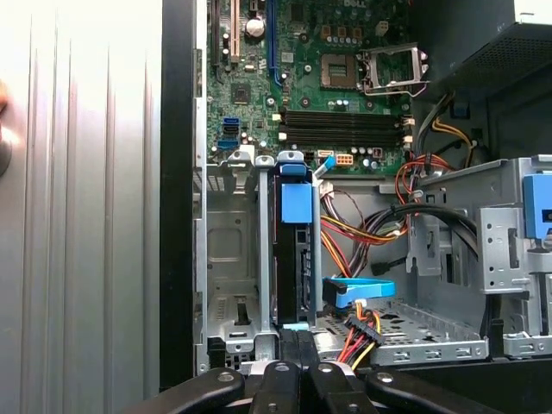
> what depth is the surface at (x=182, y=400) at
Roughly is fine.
Roughly 9cm.
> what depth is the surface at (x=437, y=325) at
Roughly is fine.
Roughly 29cm.
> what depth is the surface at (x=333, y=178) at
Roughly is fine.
Roughly 39cm.
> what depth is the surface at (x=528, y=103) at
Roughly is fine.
Roughly 36cm.
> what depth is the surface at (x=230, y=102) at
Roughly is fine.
Roughly 37cm.
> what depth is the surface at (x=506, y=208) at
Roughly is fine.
Roughly 24cm.
